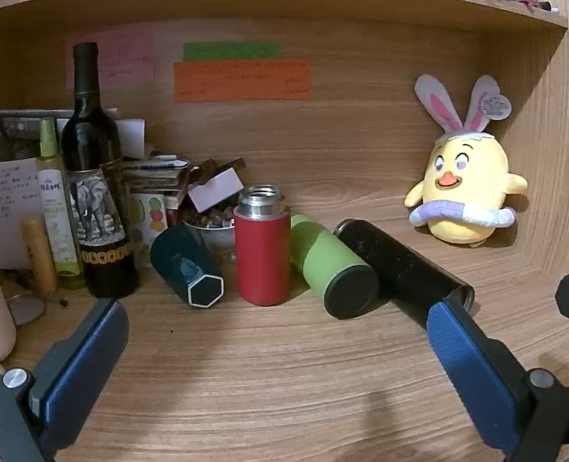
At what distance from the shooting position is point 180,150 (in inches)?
21.42

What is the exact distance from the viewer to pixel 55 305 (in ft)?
1.244

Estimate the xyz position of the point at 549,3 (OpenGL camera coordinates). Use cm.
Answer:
(39.5, 32.1, -33.8)

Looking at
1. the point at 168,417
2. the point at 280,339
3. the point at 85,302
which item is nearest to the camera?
the point at 168,417

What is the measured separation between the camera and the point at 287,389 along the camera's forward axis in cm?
29.5

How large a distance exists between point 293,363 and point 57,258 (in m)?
0.321

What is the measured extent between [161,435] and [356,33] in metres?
0.588

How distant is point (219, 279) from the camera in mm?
394

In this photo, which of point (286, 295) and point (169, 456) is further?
point (286, 295)

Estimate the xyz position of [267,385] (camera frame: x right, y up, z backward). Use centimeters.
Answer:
(-1.4, -13.8, -30.0)

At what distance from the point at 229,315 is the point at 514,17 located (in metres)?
0.520

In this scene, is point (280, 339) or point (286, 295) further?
point (286, 295)

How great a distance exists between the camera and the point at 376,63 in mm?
532

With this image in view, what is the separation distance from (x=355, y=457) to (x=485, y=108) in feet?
1.791

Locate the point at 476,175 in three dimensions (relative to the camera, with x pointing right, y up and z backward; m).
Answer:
(0.286, 0.077, -0.477)

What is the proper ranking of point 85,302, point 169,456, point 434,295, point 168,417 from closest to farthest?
point 169,456, point 168,417, point 434,295, point 85,302

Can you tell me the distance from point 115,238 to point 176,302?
0.105 metres

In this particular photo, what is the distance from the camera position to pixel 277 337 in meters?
0.363

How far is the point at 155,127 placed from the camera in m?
0.523

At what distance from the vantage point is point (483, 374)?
0.251ft

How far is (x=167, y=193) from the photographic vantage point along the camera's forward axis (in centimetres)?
45.8

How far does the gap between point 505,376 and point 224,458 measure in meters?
0.226

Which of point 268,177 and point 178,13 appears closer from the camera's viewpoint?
point 178,13
